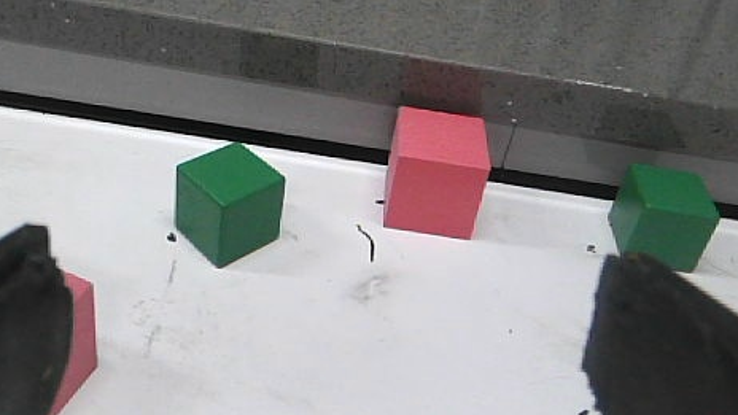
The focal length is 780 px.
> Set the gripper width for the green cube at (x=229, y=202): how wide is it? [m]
0.075 m.
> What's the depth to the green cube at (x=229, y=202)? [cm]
44.5 cm.
